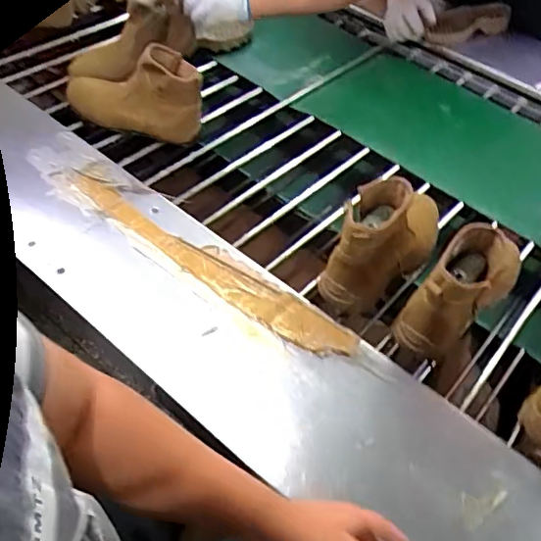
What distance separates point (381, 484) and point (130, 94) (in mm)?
753

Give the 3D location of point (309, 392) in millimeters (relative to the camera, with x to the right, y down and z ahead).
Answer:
(50, 157, 740)

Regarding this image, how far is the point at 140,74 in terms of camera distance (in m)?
0.99

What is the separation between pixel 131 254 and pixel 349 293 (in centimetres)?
33.5

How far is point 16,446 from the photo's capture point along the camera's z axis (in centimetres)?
32.1

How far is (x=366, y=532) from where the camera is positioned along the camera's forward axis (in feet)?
1.80

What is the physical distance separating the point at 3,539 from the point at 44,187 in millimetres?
739

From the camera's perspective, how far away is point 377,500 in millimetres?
672

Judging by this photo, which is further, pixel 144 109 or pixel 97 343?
pixel 144 109

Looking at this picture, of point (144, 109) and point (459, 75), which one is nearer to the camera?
point (144, 109)

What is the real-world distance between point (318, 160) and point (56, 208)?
58.4cm

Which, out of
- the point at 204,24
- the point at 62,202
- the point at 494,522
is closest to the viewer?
the point at 494,522

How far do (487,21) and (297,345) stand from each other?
1087 millimetres

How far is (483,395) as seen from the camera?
1.24 metres

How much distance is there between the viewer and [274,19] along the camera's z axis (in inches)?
46.81

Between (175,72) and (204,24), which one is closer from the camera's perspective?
(175,72)

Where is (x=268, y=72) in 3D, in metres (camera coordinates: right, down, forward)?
(-0.006, -0.507, 1.465)

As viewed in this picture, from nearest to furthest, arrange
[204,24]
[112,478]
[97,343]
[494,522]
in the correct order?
1. [112,478]
2. [494,522]
3. [97,343]
4. [204,24]

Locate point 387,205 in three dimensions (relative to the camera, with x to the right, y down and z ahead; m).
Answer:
(0.169, -0.094, 0.826)

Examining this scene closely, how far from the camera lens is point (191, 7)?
1120 millimetres

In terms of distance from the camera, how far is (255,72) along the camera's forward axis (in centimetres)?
147.6

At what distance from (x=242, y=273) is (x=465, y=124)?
0.73m

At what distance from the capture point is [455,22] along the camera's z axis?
1.39 meters
